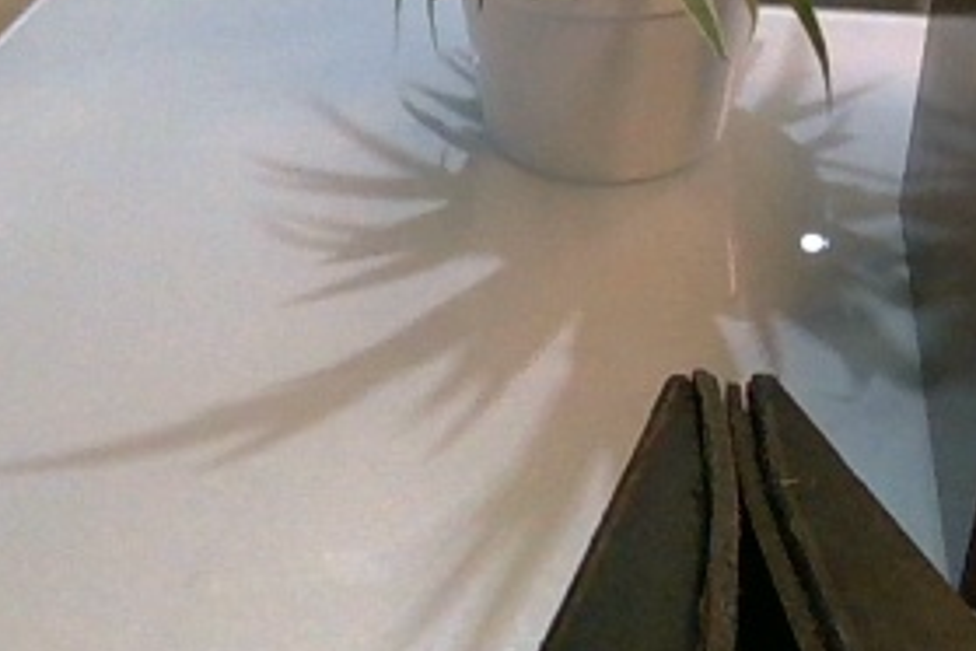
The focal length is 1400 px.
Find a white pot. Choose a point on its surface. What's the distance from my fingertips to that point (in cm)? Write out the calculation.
Where the fingertips would meet: at (708, 425), depth ~ 10.2 cm
White pot: at (606, 85), depth ~ 69.6 cm
Ahead = object depth - fingertip depth = 69.6 - 10.2 = 59.4 cm
Right of the fingertips ~ 0.2 cm
Down from the fingertips ~ -4.4 cm
Total distance = sqrt(ahead**2 + right**2 + down**2) = sqrt(59.4**2 + 0.2**2 + (-4.4)**2) = 59.6 cm
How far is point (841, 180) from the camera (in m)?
0.749
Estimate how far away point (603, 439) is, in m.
0.582
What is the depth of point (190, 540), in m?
0.534
